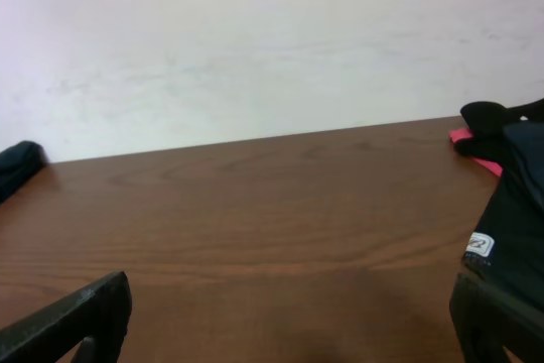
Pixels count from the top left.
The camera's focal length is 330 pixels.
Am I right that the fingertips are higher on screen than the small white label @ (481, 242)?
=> No.
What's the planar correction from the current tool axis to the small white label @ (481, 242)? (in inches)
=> Right by 7.3 inches and down by 4.6 inches.
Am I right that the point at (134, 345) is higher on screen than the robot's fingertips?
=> No.
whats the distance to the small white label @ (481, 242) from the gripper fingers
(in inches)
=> 11.5 inches.
